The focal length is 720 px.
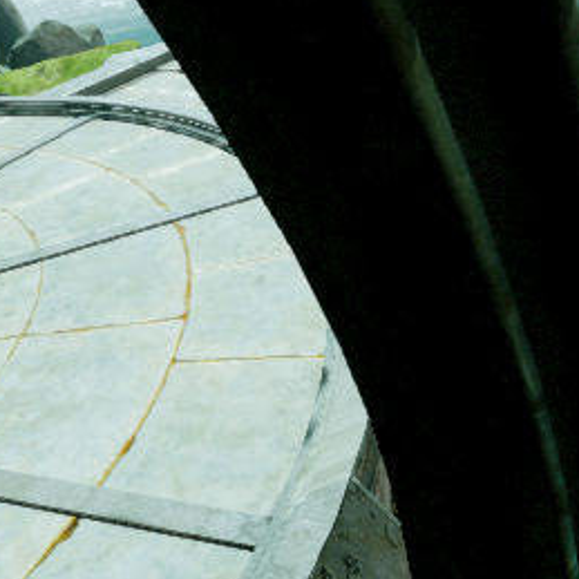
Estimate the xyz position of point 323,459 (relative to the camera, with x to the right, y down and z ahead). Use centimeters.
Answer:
(22, 107, 436)

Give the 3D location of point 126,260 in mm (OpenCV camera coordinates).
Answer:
(-1613, -254, 7415)

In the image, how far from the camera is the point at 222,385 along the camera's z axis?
5446 millimetres

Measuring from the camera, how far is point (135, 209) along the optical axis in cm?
847

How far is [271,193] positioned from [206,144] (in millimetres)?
9233

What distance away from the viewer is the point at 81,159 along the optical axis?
10.1m

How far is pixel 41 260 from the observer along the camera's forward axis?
764 centimetres

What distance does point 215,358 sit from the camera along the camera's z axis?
5754 mm

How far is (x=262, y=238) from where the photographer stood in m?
7.44

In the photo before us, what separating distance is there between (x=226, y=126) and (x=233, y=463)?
3975mm

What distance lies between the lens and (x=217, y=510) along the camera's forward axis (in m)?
4.33

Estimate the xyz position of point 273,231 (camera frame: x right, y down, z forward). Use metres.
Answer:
(-0.13, -0.57, 7.53)

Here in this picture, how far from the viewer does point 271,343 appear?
19.1 ft

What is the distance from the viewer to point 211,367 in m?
5.66

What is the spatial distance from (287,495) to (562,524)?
355 cm
